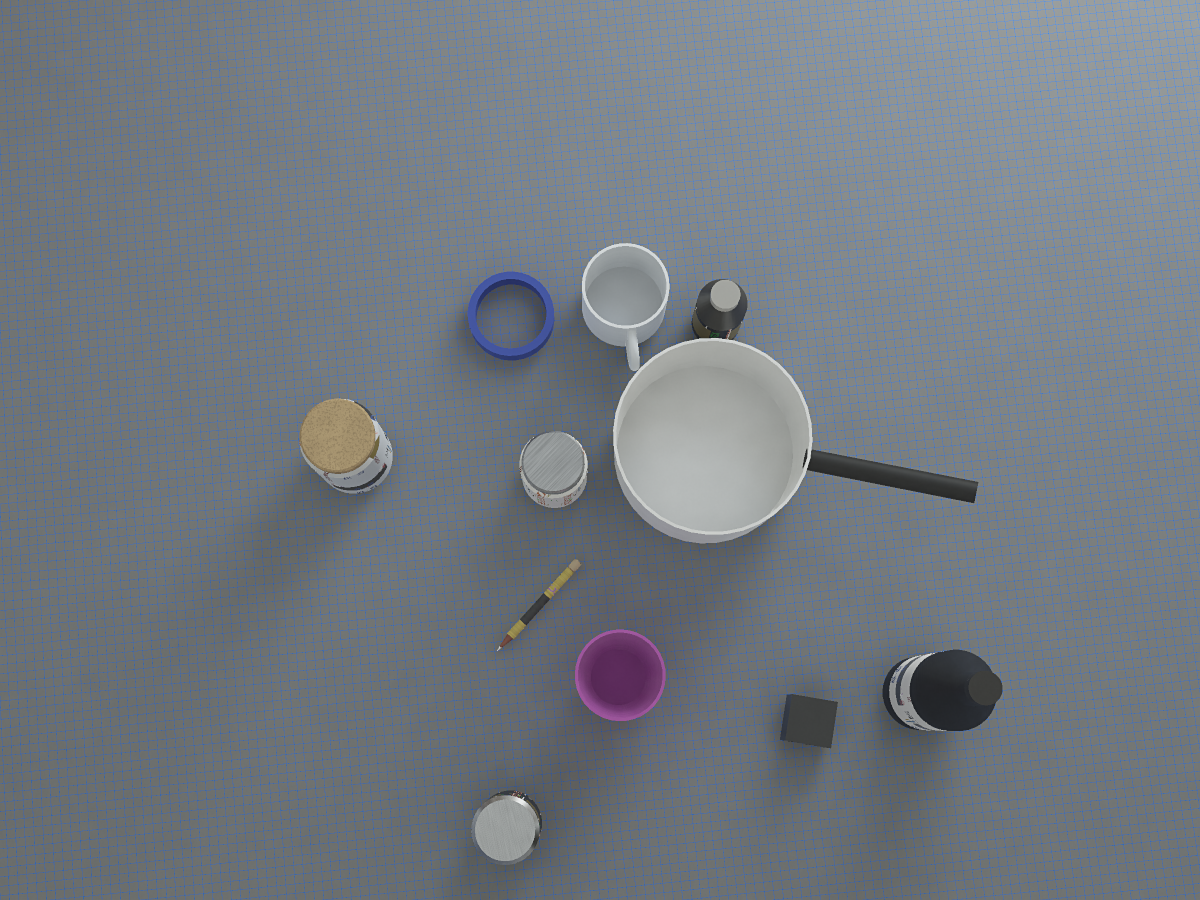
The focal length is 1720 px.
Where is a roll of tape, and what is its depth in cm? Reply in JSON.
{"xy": [497, 283], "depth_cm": 184.9}
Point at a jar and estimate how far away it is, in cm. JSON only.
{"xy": [553, 469], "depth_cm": 172.8}
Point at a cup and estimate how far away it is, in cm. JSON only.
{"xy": [620, 675], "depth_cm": 179.9}
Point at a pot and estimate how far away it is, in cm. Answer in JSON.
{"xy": [729, 443], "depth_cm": 183.8}
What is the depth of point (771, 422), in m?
1.84
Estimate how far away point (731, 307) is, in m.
1.73
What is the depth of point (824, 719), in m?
1.75
